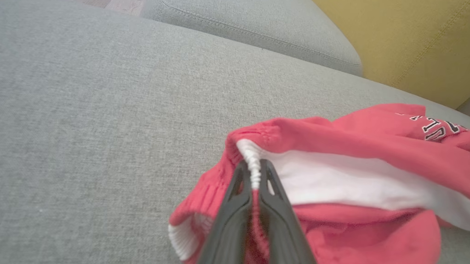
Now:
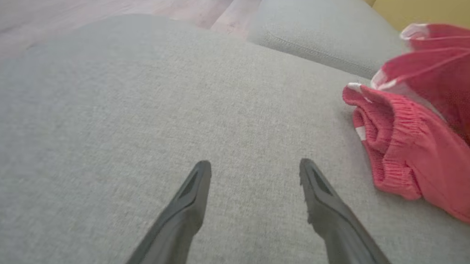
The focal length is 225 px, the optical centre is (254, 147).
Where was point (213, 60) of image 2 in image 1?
[43, 41]
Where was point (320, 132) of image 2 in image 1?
[199, 133]
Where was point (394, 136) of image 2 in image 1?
moved
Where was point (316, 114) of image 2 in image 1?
[196, 106]
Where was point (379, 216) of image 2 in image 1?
hidden
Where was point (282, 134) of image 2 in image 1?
[135, 147]
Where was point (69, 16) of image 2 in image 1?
out of view
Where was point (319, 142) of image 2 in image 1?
[195, 149]
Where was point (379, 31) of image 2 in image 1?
[293, 0]
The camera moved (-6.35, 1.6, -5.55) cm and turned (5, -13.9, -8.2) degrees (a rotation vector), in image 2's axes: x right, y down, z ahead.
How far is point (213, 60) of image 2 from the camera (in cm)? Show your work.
Match in image 1: (43, 41)
Lens distortion: too large to triangulate
Depth by eye ≈ 27.5 cm
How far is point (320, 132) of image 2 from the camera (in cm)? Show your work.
Match in image 1: (199, 133)
Lens distortion: small
Without the rotation = (199, 133) rotated by (-5, 13.9, 8.2) degrees = (256, 149)
Shift in x = 256 - 320 = -64 px
Pixels from centre = 256 - 254 = 2 px
Depth = (focal length * move right - pixels from centre * move ahead) / shift = (225 * (-6.35) - 2 * (-5.55)) / (-64) = (-1428.75 - (-11.1)) / (-64) = -1417.65 / (-64) = 22.2 cm
